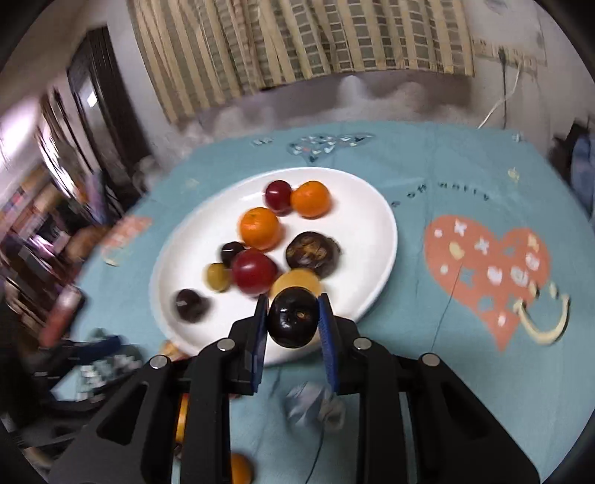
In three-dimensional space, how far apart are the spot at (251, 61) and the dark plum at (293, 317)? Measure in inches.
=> Somewhere around 34.2 inches.
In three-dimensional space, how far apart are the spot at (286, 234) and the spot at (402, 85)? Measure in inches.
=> Somewhere around 33.1 inches.
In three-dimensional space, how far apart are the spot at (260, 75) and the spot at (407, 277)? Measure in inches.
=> Somewhere around 32.8 inches.
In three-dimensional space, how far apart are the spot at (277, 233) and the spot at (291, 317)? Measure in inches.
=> Somewhere around 5.5 inches.
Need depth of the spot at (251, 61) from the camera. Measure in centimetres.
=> About 61.5 centimetres from the camera.
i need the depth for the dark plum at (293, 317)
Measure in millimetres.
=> Somewhere near 100 millimetres.
